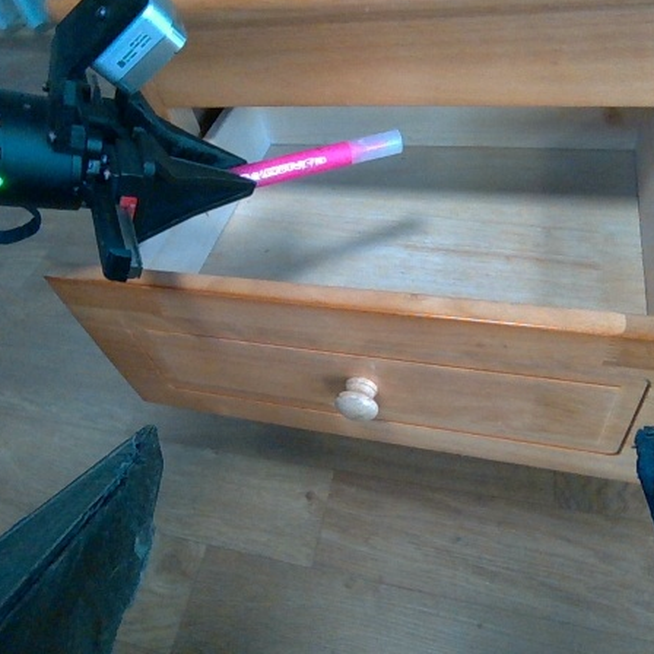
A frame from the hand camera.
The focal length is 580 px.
Q: Does the drawer near <501, 273> sit on the left-hand side of the gripper in this picture? (yes/no)
A: no
Q: Question for the scene: gripper goes 20 centimetres ahead in its facing direction — is the drawer near <501, 273> still beyond it? (yes/no)
A: yes
